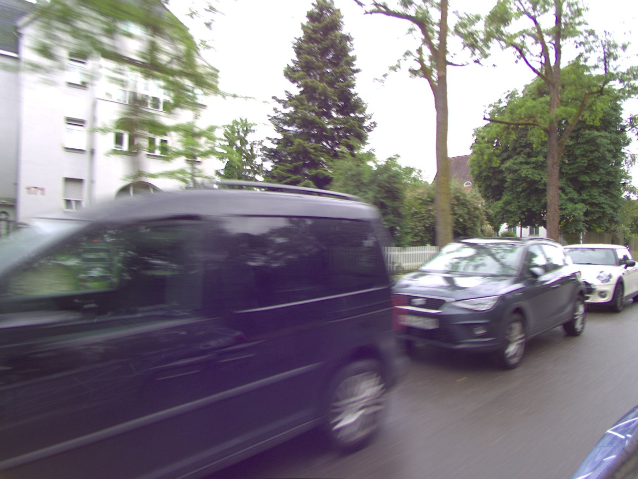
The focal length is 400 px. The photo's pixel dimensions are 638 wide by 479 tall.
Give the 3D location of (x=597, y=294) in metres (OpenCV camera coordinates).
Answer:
(5.87, 1.12, 8.64)

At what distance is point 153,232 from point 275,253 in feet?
2.52

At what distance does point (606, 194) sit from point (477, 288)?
2991cm

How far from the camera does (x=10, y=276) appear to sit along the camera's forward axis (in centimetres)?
155

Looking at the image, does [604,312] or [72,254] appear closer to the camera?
[72,254]

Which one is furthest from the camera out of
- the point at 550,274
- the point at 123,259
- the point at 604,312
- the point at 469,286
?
the point at 604,312

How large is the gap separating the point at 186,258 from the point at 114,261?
1.12ft

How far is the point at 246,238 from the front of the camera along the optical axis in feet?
7.82

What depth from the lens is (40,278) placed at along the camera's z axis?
1.74 metres

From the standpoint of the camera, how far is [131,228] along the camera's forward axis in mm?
1883

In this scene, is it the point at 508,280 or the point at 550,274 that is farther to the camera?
the point at 550,274

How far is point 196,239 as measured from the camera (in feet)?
6.96

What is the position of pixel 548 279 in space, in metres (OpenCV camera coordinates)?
(3.09, 0.51, 5.51)

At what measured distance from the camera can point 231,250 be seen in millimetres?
2240

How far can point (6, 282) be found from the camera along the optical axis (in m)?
1.57

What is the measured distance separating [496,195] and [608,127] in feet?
31.5

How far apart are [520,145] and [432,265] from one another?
94.0 ft

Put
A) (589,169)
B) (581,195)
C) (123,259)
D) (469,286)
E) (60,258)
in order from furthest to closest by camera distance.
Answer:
1. (589,169)
2. (581,195)
3. (469,286)
4. (123,259)
5. (60,258)

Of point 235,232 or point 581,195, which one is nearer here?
point 235,232

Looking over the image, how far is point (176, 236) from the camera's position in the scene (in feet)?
6.58

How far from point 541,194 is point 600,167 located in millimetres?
3954

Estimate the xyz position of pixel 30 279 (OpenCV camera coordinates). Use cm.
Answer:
(-130, 17, 172)

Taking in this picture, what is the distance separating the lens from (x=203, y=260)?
2.11 meters
